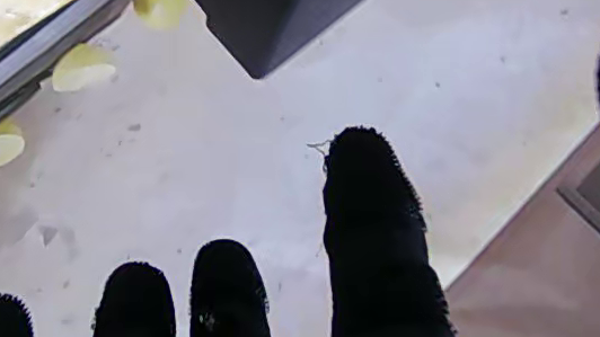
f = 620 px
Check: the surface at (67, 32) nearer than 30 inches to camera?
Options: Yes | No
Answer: Yes
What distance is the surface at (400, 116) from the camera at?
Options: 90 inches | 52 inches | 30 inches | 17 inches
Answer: 17 inches
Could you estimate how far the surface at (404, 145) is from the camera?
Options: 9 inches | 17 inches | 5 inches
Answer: 17 inches
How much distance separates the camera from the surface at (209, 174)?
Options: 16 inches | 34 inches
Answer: 16 inches
